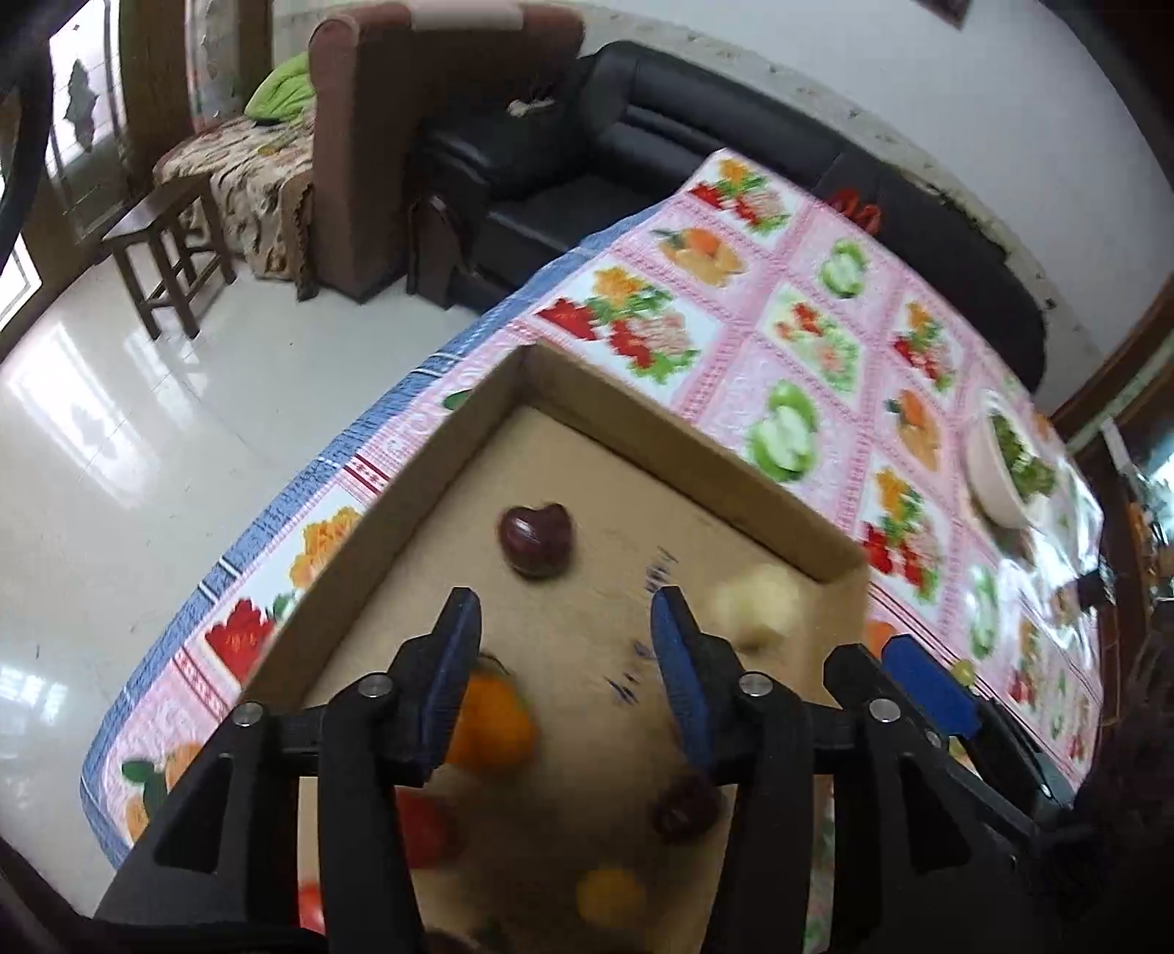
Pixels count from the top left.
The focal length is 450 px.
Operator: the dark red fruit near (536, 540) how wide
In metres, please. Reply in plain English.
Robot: The breadth of the dark red fruit near (536, 540) is about 0.029 metres.
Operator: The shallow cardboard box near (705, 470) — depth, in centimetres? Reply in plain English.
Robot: In camera coordinates, the shallow cardboard box near (705, 470) has a depth of 20.0 centimetres.
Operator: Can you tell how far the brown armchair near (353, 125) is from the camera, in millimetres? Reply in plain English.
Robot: From where the picture was taken, the brown armchair near (353, 125) is about 723 millimetres away.
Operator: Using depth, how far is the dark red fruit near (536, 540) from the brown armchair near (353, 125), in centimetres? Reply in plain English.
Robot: A string stretched from the dark red fruit near (536, 540) to the brown armchair near (353, 125) would measure 112.7 centimetres.
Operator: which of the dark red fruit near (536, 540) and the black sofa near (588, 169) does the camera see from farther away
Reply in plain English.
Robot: Measured from the camera, the farther of the dark red fruit near (536, 540) and the black sofa near (588, 169) is the black sofa.
